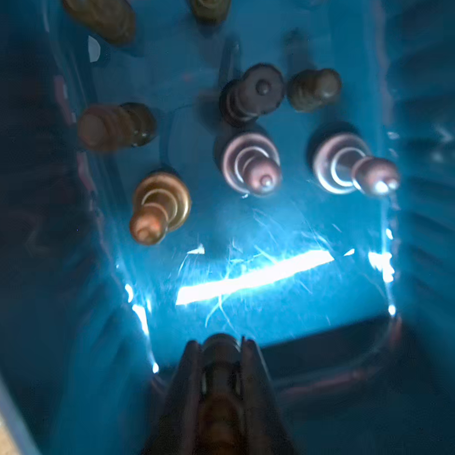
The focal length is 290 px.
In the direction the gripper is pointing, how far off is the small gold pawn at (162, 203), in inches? about 1.4 in
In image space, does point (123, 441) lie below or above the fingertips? below
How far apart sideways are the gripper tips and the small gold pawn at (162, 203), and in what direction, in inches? left 0.8 in
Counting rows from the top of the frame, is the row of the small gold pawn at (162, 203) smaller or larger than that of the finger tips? smaller
